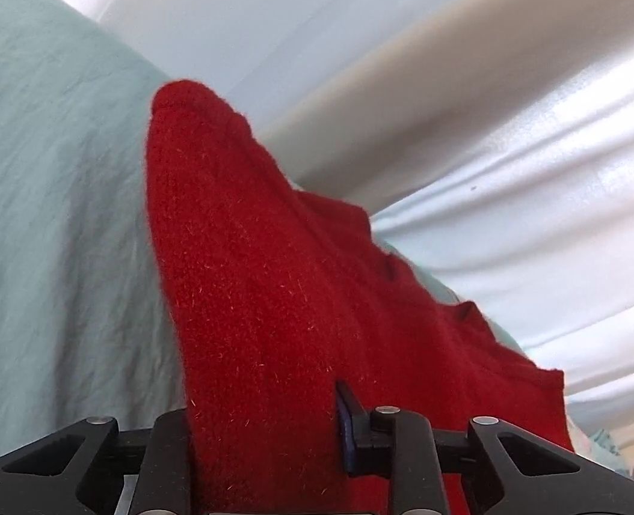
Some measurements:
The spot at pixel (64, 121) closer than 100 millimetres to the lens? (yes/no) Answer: No
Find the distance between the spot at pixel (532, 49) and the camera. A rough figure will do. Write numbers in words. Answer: Two hundred eighty-seven millimetres
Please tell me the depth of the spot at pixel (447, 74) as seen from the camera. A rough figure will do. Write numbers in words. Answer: Three hundred nine millimetres
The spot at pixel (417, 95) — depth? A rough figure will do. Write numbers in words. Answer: Three hundred twenty-nine millimetres
